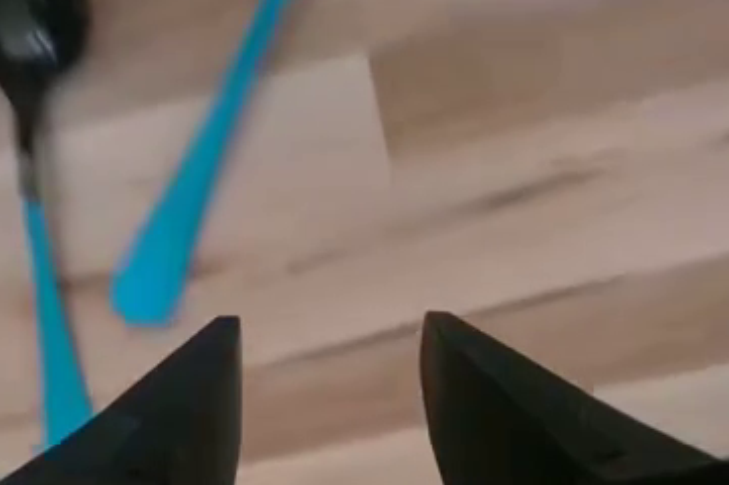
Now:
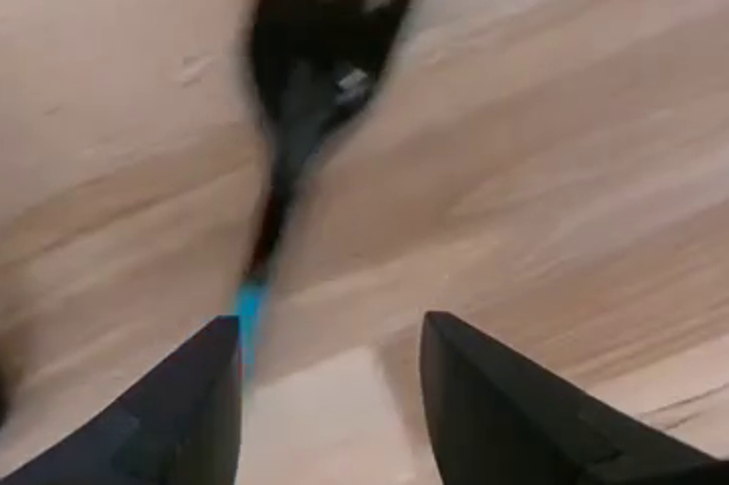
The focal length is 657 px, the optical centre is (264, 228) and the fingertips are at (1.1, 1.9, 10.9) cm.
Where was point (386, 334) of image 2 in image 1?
[380, 43]
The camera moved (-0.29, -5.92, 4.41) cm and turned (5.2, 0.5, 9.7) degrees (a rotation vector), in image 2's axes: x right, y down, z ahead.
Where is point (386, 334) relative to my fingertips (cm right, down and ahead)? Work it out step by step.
In image 1: (380, 43)
Lens distortion: small
With the camera's turn undone = (380, 43) rotated by (-5.2, -0.5, -9.7) degrees = (345, 90)
Shift in y = 90 - 334 = -244 px
Pixels from centre = 90 - 228 = -138 px
Depth = (focal length · move down - pixels from centre · move ahead) / shift = (657 · (-5.92) - (-138) · 4.41) / (-244) = (-3889.44 - (-608.58)) / (-244) = -3280.86 / (-244) = 13.4 cm
Right of the camera = (x - centre x) · depth / focal length = (386 - 264) · 13.4 / 657 = 2.5 cm
Down from the camera = (y - centre y) · depth / focal length = (334 - 228) · 13.4 / 657 = 2.2 cm
Offset = (right, down, depth) - fingertips = (2.5, 2.2, 13.4) - (1.1, 1.9, 10.9) = (1.4, 0.3, 2.5) cm
Between the fingers? no
